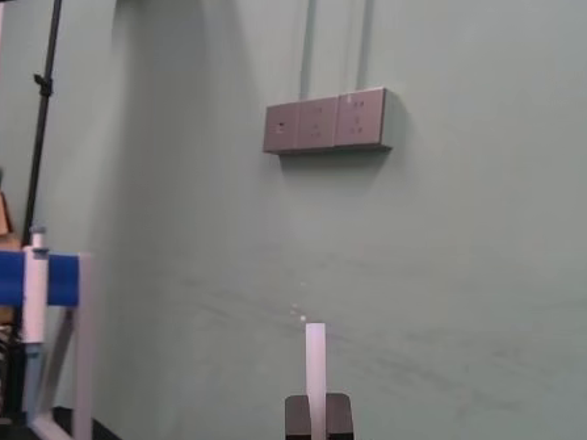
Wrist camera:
**Question:** Farther one, point column 175, row 128 or point column 243, row 414? Reply in plain English.
**Answer:** Of the two, point column 175, row 128 and point column 243, row 414, the farther is point column 175, row 128.

**Question:** Tell me how far it is between point column 243, row 414 and point column 193, row 426. Reply in plain English.
**Answer:** The distance separating point column 243, row 414 and point column 193, row 426 is roughly 171 millimetres.

**Question:** Camera distance of point column 418, row 311? Reply in plain English.
**Answer:** The image puts point column 418, row 311 at a depth of 750 millimetres.

**Question:** Please identify which of point column 12, row 397 and point column 561, row 179 is nearest the camera. Reply in plain English.
**Answer:** Point column 12, row 397 and point column 561, row 179 differ in depth, and the closer of them is point column 561, row 179.

**Question:** is the camera less than 600 millimetres away from point column 193, row 426
**Answer:** No.

